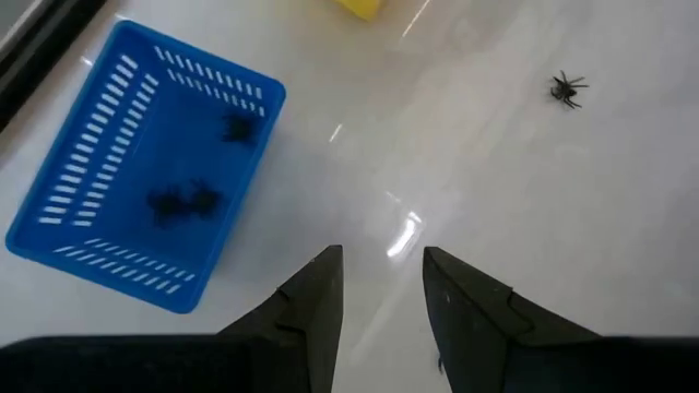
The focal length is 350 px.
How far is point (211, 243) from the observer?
10.29 inches

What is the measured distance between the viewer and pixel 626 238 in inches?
11.75

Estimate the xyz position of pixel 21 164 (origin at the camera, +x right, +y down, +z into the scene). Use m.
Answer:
(-0.244, -0.026, 0.258)

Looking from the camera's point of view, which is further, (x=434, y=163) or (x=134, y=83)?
(x=434, y=163)

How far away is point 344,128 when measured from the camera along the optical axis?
0.283 metres

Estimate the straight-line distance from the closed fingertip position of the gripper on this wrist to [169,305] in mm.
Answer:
155

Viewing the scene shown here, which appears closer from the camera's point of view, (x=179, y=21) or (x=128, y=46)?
(x=128, y=46)

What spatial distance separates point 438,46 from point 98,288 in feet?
1.068

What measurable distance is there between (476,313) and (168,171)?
0.256m

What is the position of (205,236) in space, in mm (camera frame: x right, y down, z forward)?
(-109, 27, 262)

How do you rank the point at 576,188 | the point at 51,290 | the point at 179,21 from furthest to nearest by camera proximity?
the point at 576,188 > the point at 179,21 > the point at 51,290

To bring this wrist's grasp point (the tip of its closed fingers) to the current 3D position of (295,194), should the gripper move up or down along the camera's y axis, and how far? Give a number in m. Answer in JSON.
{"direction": "up", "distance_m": 0.023}

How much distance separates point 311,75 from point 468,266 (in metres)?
0.235

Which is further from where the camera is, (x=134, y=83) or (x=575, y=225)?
(x=575, y=225)

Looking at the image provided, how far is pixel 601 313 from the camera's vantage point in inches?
11.44

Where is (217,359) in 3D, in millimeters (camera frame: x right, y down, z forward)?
(-14, 16, 35)

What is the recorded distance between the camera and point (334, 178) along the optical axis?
27.9 cm

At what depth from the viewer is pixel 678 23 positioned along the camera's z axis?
32.1cm

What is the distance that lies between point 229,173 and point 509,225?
0.226m

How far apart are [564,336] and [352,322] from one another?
22.8cm

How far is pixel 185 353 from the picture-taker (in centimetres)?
3.5

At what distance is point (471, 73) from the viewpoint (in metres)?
0.298

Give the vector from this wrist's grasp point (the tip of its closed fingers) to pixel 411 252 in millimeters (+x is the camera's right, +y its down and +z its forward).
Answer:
(36, 22, 170)

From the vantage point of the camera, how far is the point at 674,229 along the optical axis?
0.303m

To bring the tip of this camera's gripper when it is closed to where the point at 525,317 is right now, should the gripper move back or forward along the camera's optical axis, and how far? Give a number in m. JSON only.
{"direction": "back", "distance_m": 0.045}

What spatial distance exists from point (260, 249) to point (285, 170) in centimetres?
6.3

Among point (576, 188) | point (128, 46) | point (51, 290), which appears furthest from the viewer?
point (576, 188)
